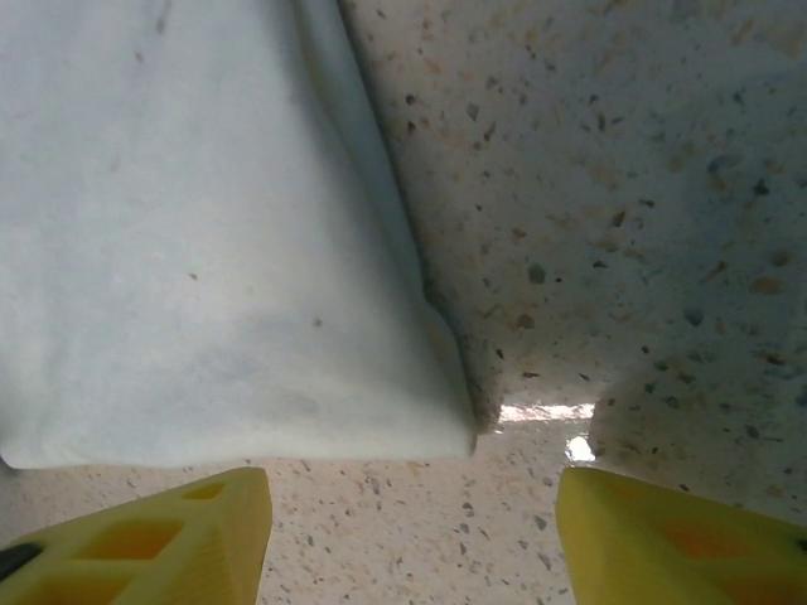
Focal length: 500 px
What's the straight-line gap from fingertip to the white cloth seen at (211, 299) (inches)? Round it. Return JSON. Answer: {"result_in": 4}
